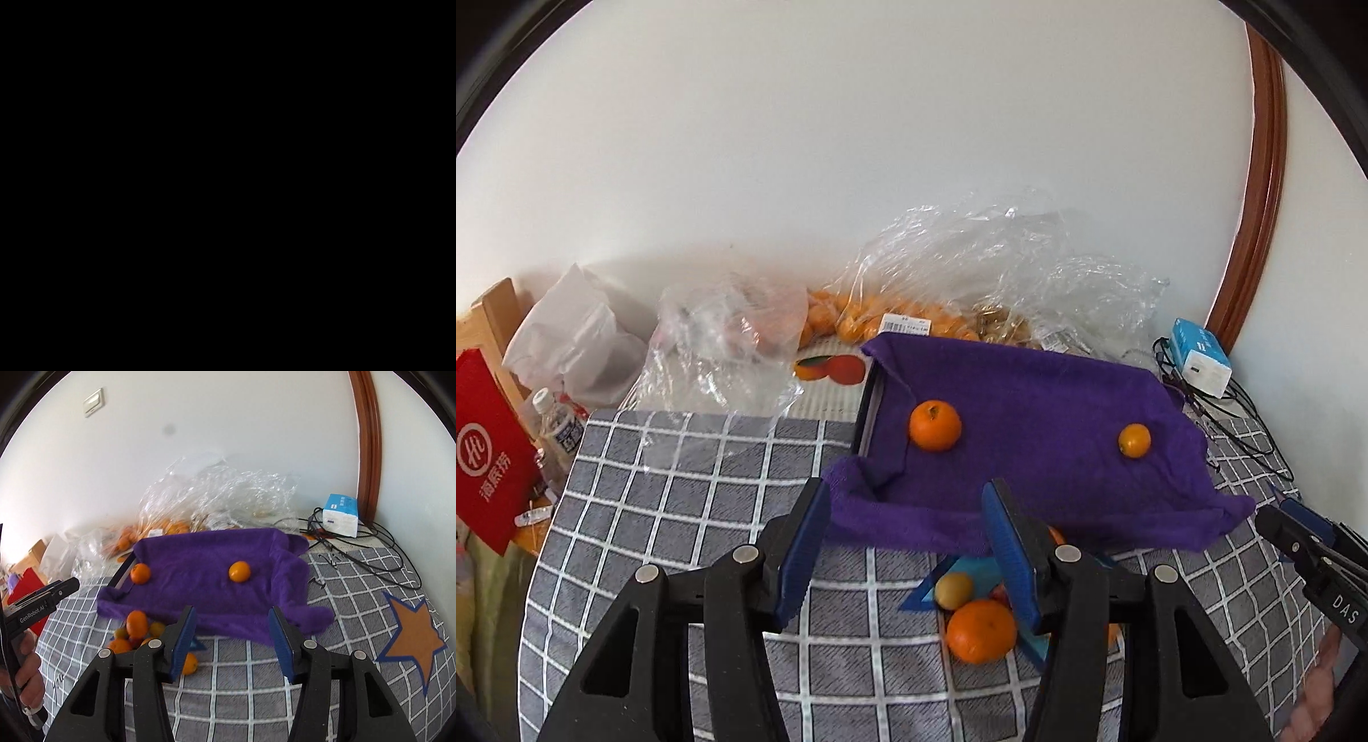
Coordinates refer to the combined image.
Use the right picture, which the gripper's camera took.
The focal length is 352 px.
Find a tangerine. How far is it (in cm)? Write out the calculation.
Position in the image: (934, 425)
Opposite edges: (908, 426), (962, 426)
Size in the image = 962 − 908 = 54 px
Physical size ≈ 4.3 cm
Depth = focal length × physical size ÷ size in the image = 352 × 4.3 ÷ 54 = 28.0 cm
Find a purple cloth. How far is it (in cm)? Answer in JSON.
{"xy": [1025, 423], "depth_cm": 31.8}
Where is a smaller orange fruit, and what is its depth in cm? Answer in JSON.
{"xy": [1133, 439], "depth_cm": 27.8}
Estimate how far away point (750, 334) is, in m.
0.31
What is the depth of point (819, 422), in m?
0.30
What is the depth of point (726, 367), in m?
0.30
